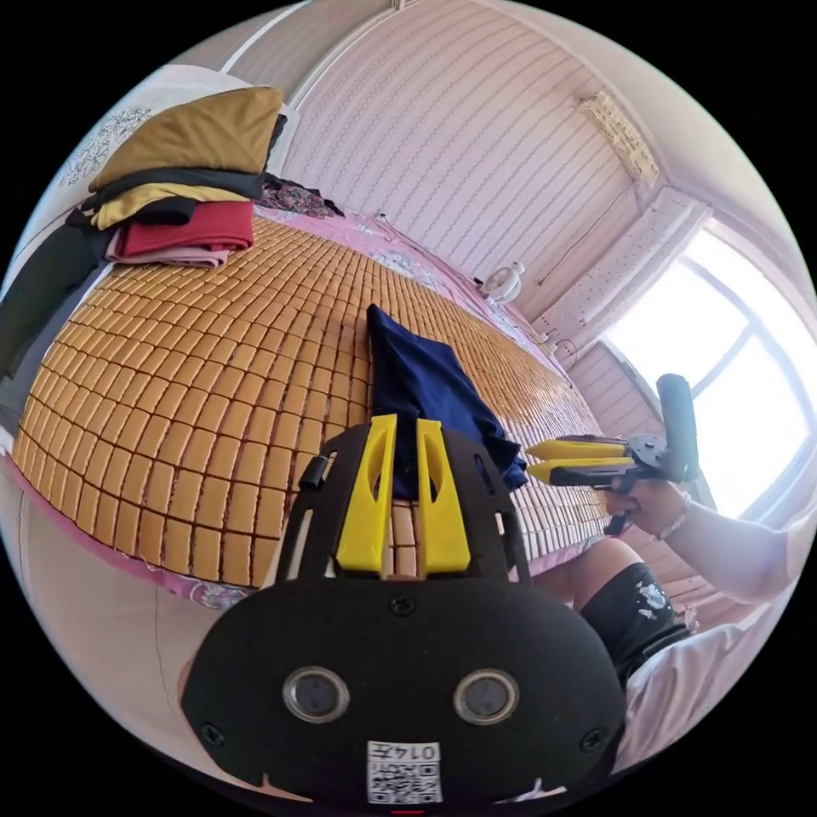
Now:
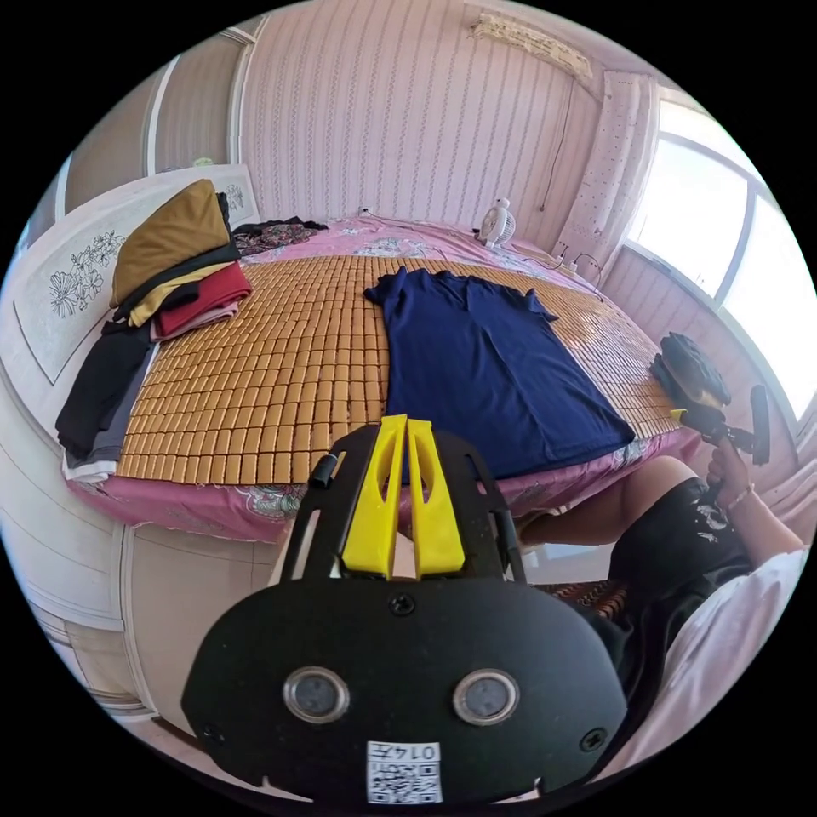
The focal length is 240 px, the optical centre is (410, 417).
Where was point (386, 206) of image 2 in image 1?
[404, 221]
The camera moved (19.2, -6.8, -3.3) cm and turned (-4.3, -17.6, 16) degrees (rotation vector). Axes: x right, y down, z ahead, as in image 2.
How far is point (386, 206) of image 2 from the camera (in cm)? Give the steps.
In image 1: (404, 221)
Lens distortion: too large to triangulate
Estimated depth: about 177.4 cm
